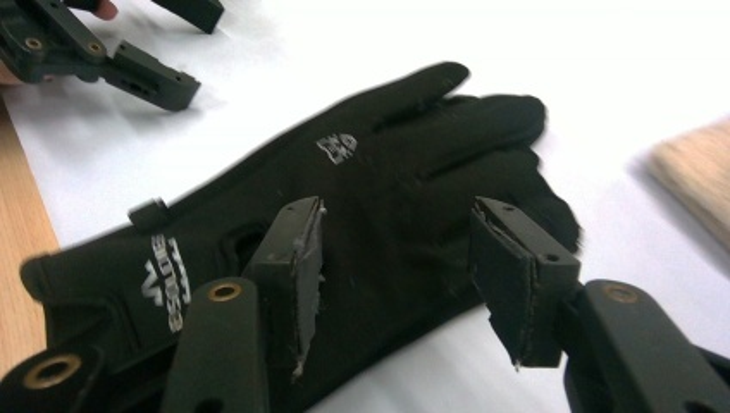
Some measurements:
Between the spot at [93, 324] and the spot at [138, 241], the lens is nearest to the spot at [93, 324].
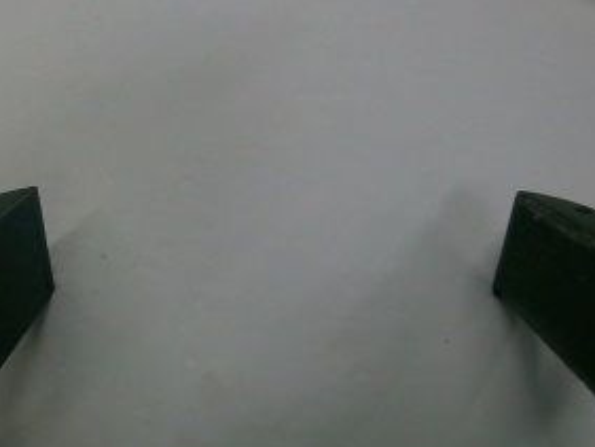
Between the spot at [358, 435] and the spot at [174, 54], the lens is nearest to the spot at [358, 435].
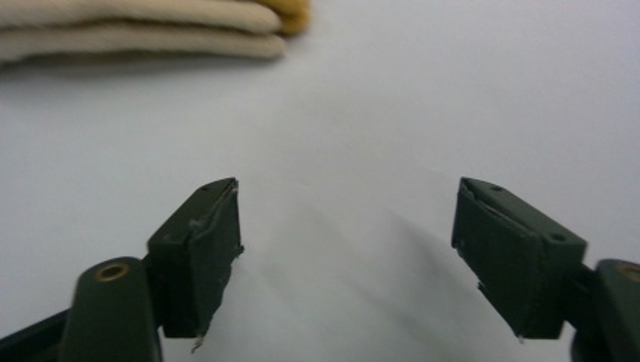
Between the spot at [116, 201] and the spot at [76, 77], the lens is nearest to the spot at [116, 201].
